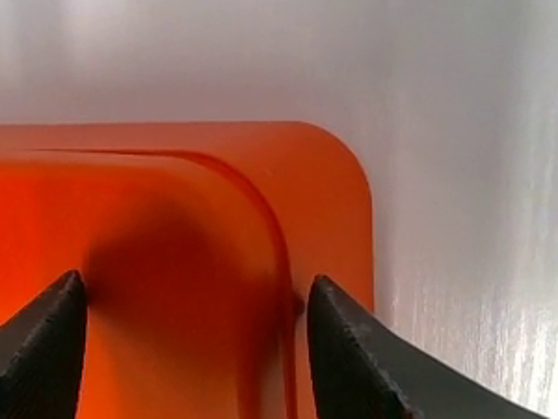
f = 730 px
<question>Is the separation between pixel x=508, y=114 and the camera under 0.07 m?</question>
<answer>no</answer>
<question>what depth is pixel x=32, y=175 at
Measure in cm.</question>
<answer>about 14.8 cm</answer>
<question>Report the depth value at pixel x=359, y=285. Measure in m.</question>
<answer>about 0.180 m</answer>
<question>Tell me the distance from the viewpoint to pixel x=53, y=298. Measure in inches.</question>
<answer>about 5.0 in</answer>
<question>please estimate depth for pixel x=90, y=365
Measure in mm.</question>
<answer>about 152 mm</answer>
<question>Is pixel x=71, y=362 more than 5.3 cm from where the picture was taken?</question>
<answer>yes</answer>
